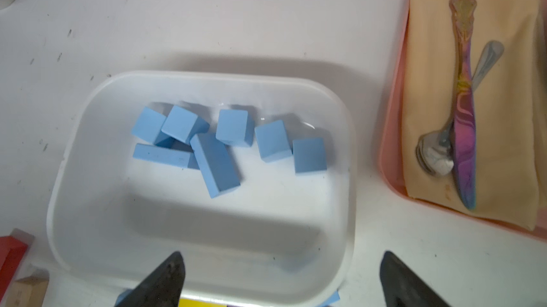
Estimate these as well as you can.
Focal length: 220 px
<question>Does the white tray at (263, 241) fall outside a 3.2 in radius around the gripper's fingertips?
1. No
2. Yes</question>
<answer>2</answer>
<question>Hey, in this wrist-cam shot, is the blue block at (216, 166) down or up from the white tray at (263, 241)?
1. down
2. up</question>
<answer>2</answer>
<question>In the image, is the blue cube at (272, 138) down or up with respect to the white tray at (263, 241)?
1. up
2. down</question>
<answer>1</answer>
